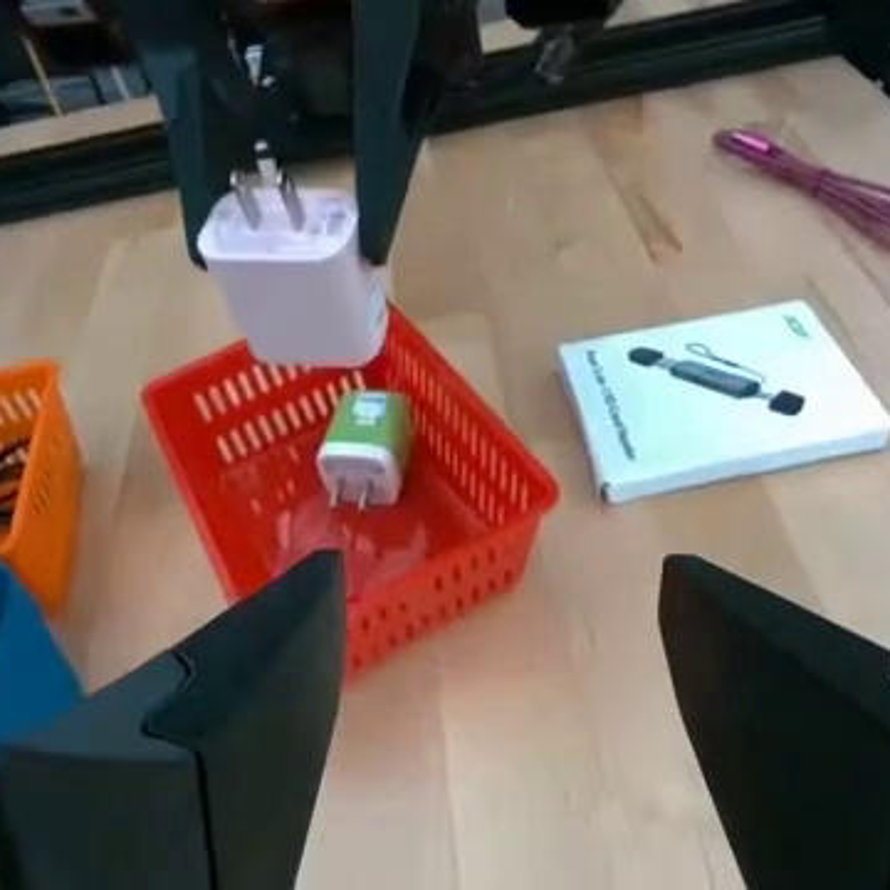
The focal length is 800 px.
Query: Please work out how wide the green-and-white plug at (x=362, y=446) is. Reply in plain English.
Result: I'd estimate 3.7 cm.
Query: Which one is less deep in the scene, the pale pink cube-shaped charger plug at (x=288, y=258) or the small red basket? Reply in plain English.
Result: The pale pink cube-shaped charger plug is closest.
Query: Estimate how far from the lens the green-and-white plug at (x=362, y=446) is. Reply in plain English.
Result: The depth is 32.8 cm.
